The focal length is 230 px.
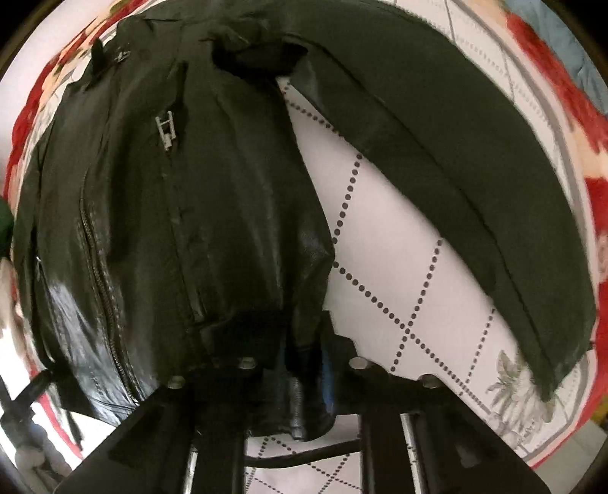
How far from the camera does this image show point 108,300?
9.2cm

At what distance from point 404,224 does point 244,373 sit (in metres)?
0.09

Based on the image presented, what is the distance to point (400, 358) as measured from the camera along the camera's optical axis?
10.1 centimetres

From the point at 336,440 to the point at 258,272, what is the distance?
10.2 centimetres

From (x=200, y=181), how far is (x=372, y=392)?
10.9 cm

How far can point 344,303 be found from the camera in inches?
4.07

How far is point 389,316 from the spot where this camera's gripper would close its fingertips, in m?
0.05

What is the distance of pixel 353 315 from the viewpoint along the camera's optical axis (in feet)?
0.34

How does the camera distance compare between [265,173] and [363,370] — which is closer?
[363,370]

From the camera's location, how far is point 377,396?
5.8cm

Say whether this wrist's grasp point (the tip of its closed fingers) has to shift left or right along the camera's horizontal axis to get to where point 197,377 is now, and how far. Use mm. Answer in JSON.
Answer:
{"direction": "left", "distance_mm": 36}

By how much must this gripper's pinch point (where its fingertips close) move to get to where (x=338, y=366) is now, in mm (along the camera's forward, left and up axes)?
(-56, -10, -1)

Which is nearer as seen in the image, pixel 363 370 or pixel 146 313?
pixel 363 370

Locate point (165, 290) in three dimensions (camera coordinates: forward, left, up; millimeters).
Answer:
(96, 64, -17)

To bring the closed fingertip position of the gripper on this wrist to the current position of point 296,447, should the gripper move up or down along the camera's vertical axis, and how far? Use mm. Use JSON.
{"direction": "down", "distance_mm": 75}

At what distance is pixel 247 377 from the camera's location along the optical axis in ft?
0.22

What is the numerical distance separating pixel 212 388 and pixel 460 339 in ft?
0.38

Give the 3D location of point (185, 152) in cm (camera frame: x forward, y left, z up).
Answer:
(10.0, 6.0, 5.1)

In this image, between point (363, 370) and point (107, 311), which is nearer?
point (363, 370)

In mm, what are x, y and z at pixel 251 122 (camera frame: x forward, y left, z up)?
(97, 25, 61)

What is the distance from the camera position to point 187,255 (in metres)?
0.10

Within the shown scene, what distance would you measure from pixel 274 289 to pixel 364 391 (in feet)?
0.18

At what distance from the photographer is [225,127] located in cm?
9.8

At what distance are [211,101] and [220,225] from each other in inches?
2.69

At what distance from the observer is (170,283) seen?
97mm
